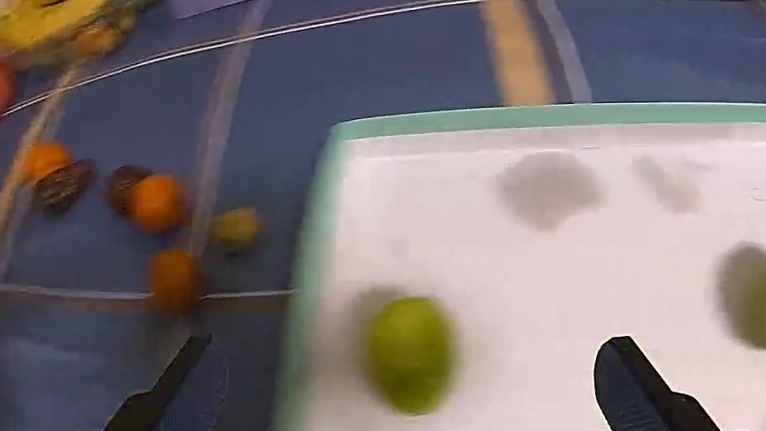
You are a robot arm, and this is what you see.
Q: Give me the width of the oval green fruit at <407, 346>, please.
(1) 3.5 centimetres
(2) 1.7 centimetres
A: (1)
Q: I want to know how far the oval green fruit at <407, 346> is from the camera.
(1) 9.6 centimetres
(2) 19.3 centimetres
A: (2)
